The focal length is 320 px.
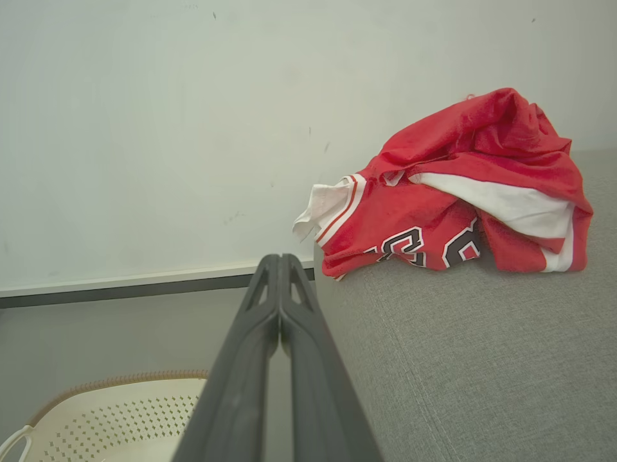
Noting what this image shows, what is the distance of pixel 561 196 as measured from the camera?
0.250 meters

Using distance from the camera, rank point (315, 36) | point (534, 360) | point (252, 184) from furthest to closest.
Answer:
1. point (252, 184)
2. point (315, 36)
3. point (534, 360)

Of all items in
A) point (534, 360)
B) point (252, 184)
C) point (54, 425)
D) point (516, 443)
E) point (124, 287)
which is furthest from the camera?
point (124, 287)

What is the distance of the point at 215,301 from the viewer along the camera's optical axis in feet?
2.511

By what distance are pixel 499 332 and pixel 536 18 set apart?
0.608m

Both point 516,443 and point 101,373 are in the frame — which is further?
point 101,373

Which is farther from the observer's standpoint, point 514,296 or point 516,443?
point 514,296

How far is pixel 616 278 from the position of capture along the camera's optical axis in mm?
255

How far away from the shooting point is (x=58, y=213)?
2.192ft

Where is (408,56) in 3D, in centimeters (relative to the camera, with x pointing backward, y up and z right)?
(-58.1, 31.1, 17.7)

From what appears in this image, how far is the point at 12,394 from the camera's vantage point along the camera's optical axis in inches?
22.05

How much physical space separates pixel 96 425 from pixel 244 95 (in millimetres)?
618

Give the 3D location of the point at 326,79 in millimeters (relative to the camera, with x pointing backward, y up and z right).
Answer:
(-590, 276, 32)

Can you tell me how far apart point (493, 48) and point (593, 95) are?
0.242 m

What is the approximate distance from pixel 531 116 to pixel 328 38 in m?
0.405

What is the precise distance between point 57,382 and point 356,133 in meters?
0.804

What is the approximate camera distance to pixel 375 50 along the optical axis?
572 millimetres

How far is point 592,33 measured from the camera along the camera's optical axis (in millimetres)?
576

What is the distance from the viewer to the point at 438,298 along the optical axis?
0.279m

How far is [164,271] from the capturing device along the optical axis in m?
0.761

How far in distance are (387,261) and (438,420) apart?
0.539 feet

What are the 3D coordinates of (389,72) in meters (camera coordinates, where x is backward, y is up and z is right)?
(-0.592, 0.288, 0.147)
